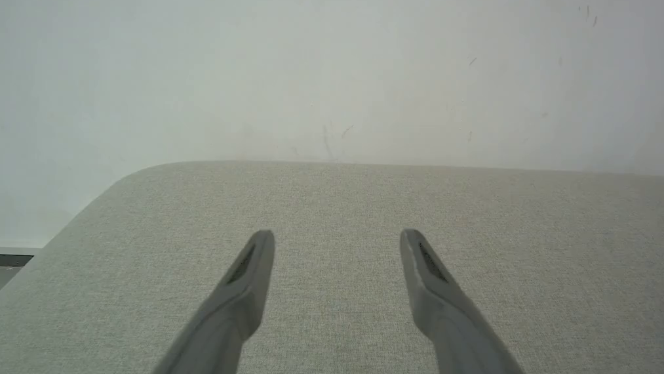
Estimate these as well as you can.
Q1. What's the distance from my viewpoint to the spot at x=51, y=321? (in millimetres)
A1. Approximately 249 mm.

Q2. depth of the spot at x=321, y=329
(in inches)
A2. I'd estimate 8.8 in.

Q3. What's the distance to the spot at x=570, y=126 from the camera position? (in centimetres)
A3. I'd say 57.4 cm.

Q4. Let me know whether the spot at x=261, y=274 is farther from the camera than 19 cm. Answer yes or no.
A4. No

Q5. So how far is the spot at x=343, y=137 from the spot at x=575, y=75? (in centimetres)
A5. I get 41.4 cm.

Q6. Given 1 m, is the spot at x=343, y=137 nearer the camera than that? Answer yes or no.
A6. Yes

